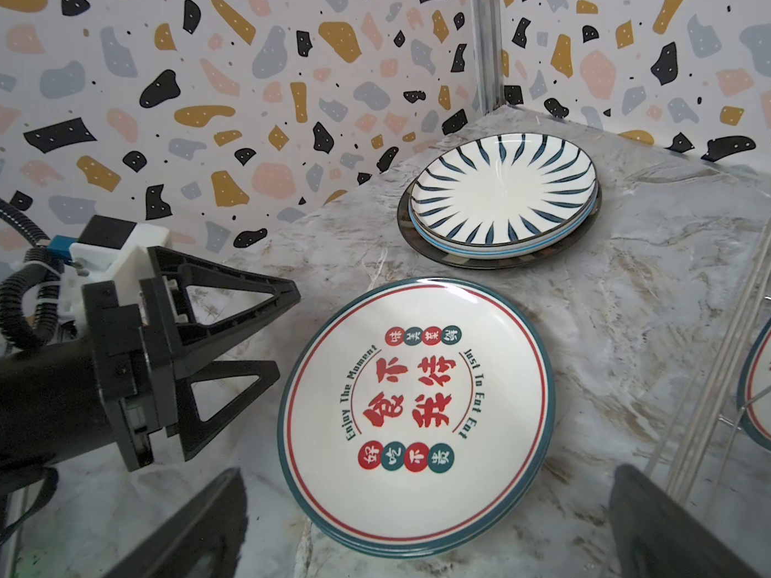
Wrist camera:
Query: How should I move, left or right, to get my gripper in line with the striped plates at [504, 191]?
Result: Right
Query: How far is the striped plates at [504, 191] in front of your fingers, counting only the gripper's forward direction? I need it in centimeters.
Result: Approximately 35.2 cm
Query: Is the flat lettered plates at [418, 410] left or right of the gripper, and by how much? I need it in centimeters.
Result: 0.5 cm to the left
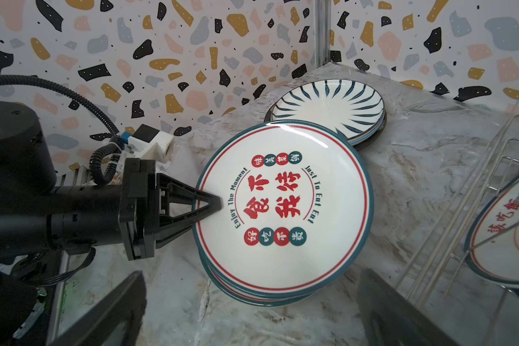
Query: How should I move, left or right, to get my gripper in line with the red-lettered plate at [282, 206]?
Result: Right
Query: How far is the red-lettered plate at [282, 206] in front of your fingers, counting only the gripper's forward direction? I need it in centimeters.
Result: Approximately 14.6 cm
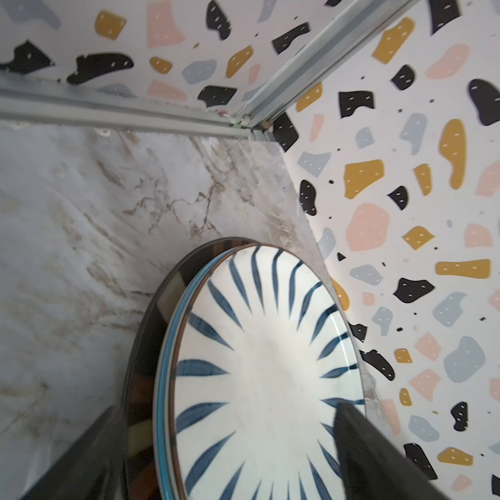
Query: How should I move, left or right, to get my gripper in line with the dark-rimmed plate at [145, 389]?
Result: Left
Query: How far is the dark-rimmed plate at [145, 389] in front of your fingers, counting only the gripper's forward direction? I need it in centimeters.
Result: Approximately 3.7 cm
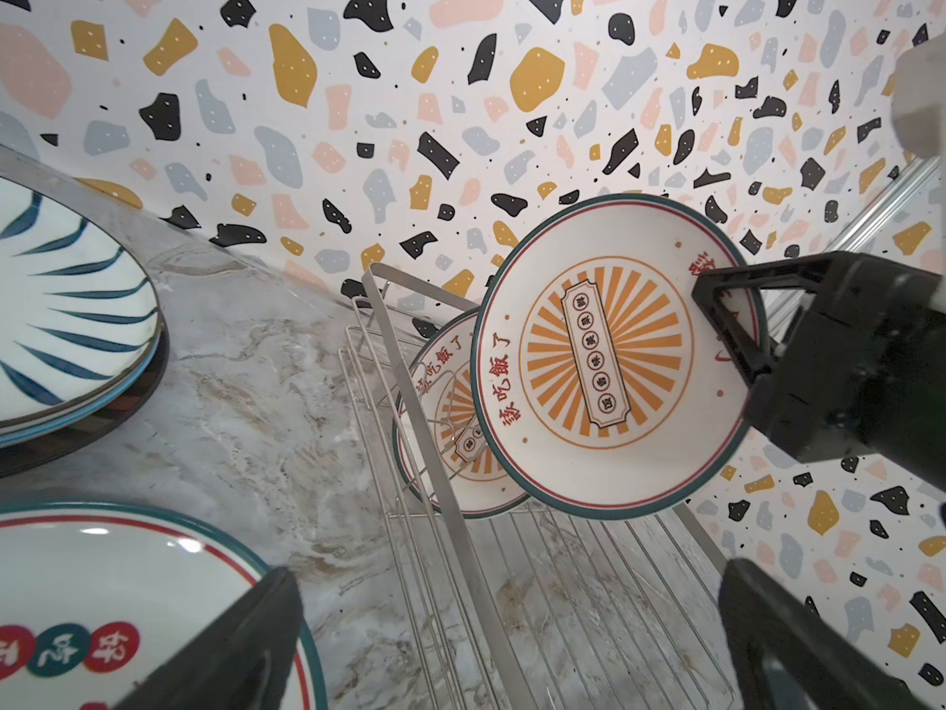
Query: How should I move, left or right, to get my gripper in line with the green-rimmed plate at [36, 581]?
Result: Left
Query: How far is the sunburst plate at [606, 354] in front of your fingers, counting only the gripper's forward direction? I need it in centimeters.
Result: Approximately 17.4 cm
